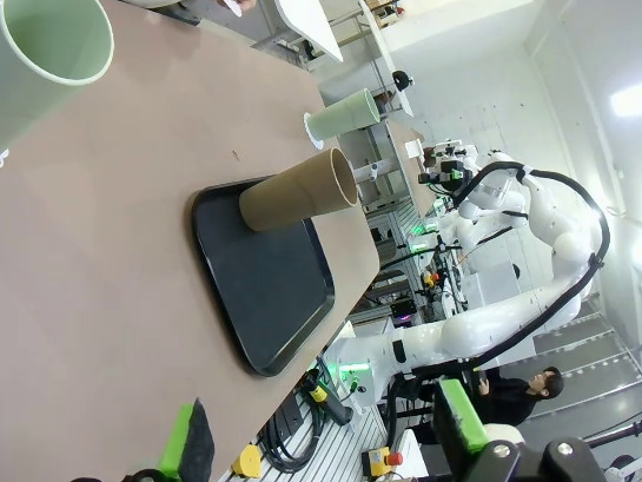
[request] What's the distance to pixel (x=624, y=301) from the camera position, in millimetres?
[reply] 3600 mm.
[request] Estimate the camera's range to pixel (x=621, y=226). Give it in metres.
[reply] 3.445 m.
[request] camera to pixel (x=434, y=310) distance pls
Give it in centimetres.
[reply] 260.7 cm.
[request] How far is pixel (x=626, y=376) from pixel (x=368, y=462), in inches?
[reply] 133.3 in.
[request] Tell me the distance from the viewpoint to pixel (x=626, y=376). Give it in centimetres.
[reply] 305.9 cm.
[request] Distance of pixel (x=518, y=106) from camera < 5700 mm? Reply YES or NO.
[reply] YES.
